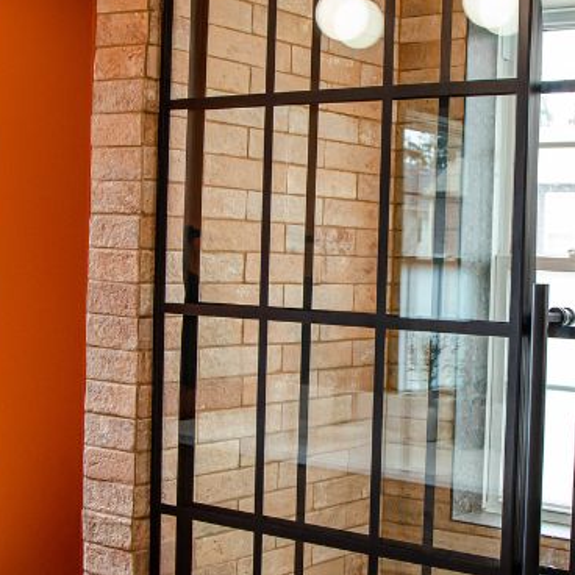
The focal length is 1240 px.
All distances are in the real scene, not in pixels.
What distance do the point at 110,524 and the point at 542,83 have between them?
126cm

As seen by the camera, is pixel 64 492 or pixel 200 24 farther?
pixel 64 492

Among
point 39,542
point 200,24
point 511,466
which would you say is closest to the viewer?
point 511,466

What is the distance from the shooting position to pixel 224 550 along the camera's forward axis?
8.31 ft

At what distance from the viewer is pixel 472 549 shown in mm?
2210

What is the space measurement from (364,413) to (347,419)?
5 cm

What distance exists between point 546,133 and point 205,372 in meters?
0.84

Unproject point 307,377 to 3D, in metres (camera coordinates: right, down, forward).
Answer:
(0.04, 0.18, 2.43)

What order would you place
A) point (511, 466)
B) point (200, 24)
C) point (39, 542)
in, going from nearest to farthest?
point (511, 466)
point (200, 24)
point (39, 542)

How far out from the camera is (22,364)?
3.77 meters

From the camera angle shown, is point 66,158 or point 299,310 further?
point 66,158

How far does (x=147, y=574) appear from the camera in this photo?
260 cm

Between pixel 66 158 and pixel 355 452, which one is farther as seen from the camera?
pixel 66 158

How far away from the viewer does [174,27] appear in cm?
257

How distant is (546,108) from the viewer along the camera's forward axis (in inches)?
85.9

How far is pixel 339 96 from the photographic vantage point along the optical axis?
2.36 m

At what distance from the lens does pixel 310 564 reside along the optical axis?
2411mm

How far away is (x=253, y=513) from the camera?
2.49m

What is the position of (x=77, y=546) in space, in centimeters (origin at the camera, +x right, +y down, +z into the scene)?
(-68, 84, 398)

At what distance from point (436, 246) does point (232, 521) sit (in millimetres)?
724

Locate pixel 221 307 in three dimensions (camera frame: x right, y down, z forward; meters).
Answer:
(-0.14, 0.04, 2.53)

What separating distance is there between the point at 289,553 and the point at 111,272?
0.69 meters

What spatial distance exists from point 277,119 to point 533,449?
0.81 meters
